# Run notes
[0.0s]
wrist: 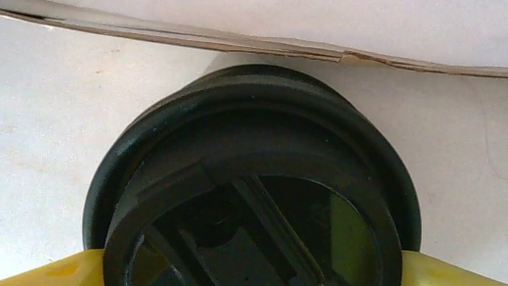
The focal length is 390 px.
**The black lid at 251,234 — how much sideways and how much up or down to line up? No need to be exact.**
0 centimeters to the left; 1 centimeter up

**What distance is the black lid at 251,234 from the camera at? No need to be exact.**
approximately 9 centimeters

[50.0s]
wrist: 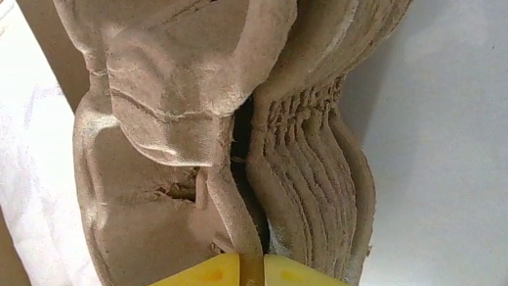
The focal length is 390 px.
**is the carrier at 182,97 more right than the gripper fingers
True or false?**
false

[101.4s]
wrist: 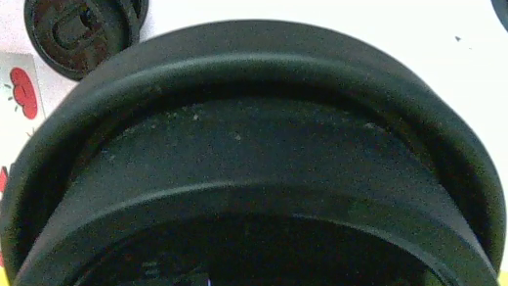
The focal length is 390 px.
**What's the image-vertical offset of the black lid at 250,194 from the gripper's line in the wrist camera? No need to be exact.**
4 centimeters up

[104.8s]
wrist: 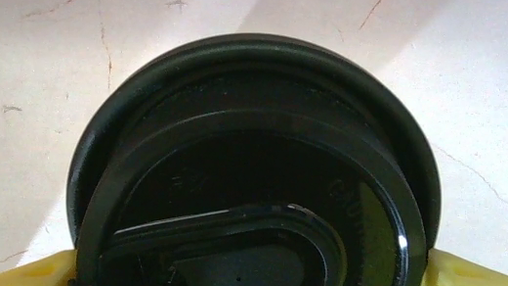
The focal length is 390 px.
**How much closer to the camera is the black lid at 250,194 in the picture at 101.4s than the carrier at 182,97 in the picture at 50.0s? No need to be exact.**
4 centimeters

